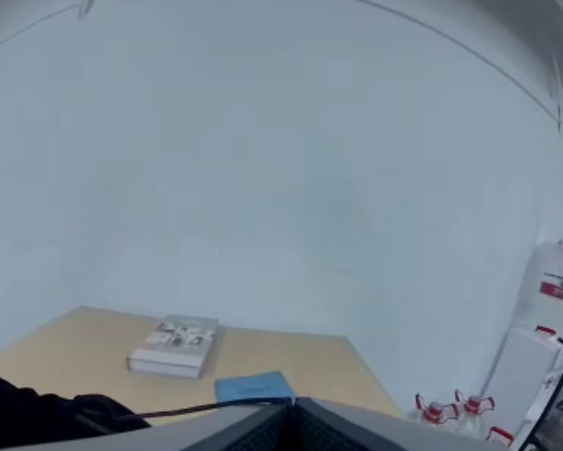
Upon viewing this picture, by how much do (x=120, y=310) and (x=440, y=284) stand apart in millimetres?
1224

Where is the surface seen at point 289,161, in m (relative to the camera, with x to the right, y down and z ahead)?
(0.023, -0.206, 0.749)

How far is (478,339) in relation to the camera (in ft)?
2.489

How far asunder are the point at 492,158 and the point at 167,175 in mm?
1288

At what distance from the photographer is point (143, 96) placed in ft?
2.398

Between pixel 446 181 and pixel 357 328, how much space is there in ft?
2.184

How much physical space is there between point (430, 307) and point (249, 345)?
2.318 feet

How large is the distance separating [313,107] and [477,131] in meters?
0.715

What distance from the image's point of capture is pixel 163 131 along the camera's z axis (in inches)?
28.80

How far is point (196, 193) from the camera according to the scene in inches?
28.83

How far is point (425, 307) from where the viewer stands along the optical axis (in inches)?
29.60

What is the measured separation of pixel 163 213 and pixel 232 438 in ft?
2.540

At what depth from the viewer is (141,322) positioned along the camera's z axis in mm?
641

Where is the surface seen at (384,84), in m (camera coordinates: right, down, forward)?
(0.364, -0.539, 0.774)

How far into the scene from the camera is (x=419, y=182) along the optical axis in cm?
76.9

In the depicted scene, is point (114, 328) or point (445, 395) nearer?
point (114, 328)

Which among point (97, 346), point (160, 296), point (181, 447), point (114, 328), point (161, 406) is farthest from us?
point (160, 296)

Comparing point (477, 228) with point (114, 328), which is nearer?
point (114, 328)

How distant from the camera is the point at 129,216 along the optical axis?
0.718 m

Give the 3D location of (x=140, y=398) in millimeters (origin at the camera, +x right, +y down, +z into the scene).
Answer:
(-280, 310, 317)

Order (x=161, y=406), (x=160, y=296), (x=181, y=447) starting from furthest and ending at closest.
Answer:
1. (x=160, y=296)
2. (x=161, y=406)
3. (x=181, y=447)

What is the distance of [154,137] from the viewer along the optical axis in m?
0.730

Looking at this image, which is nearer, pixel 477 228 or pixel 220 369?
pixel 220 369
